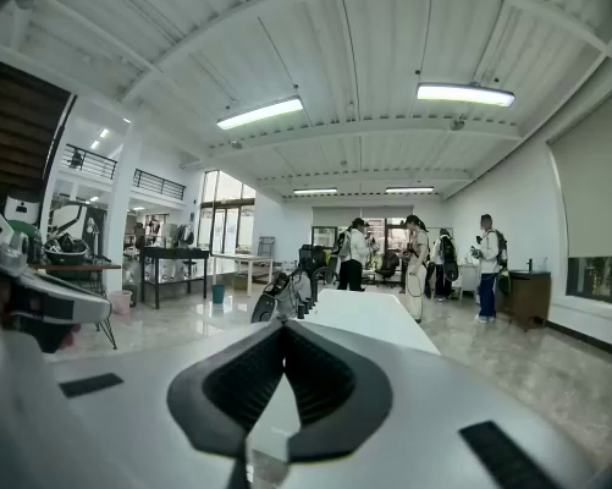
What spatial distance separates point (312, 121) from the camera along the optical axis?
2396mm

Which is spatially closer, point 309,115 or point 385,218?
point 309,115

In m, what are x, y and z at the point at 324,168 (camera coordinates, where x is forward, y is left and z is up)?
(4.003, -0.441, 1.725)

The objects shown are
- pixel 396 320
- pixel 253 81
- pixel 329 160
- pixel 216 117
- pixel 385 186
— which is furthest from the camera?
pixel 385 186

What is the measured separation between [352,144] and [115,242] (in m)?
3.929

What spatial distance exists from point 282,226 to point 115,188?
3.842 meters

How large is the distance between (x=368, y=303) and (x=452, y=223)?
14.707 feet

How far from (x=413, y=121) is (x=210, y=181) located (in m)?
5.327

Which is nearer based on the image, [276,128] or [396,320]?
[396,320]

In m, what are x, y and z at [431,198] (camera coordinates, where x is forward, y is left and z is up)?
(4.442, -3.381, 1.167)

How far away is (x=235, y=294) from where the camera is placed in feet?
11.523

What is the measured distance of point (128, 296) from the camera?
5.452ft

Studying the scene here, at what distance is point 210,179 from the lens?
197.82 inches

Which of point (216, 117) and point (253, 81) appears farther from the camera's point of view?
point (216, 117)

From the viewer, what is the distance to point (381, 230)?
4.792 meters

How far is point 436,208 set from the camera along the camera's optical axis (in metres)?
4.412

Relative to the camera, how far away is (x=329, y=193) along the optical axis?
4859 millimetres

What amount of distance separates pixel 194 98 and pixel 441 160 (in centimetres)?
435.6

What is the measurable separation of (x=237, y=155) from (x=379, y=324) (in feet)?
12.522

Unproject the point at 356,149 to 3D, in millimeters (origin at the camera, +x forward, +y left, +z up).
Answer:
(3116, -947, 1709)

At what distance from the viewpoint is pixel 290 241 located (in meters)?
4.922

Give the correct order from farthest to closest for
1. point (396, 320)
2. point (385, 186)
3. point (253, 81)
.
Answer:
1. point (385, 186)
2. point (253, 81)
3. point (396, 320)

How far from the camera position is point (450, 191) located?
400.8 centimetres
